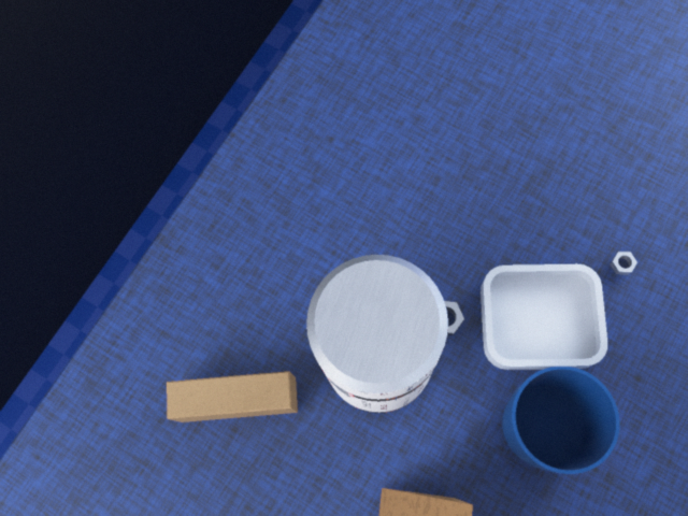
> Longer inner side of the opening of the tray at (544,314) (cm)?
Roughly 6.4 cm.
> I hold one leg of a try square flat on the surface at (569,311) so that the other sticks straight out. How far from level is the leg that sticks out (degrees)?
Roughly 90 degrees.
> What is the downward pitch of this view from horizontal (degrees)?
Roughly 74 degrees.
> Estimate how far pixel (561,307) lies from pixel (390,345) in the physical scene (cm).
Roughly 16.5 cm.
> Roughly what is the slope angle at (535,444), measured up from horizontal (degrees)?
Roughly 0 degrees.
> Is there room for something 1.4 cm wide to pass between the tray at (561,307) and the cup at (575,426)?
No.
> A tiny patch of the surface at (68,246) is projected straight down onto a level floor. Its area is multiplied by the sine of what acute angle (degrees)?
Roughly 0 degrees.
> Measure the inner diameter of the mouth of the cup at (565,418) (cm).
Roughly 5.2 cm.
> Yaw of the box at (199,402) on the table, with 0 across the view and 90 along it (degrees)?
Roughly 5 degrees.
